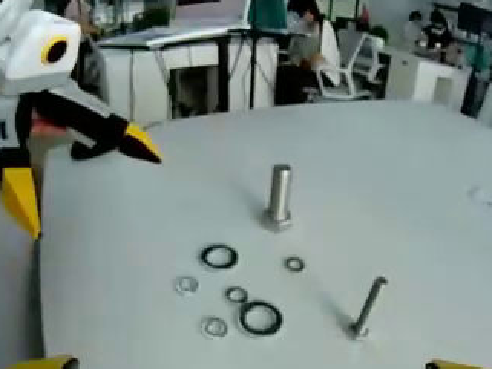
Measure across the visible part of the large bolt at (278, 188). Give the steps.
Physical size ≈ 6.5 cm
Edges: (278, 166), (278, 230)
Size in pixels = 230 - 166 = 64 px
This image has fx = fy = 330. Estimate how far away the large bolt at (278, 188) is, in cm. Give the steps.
Distance = focal length * physical size / size in pixels = 330 * 6.5 / 64 = 33.5 cm
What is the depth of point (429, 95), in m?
2.572
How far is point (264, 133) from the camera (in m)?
0.559
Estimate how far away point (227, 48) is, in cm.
89.8
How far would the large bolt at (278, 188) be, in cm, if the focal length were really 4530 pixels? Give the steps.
Distance = focal length * physical size / size in pixels = 4530 * 6.5 / 64 = 460.1 cm
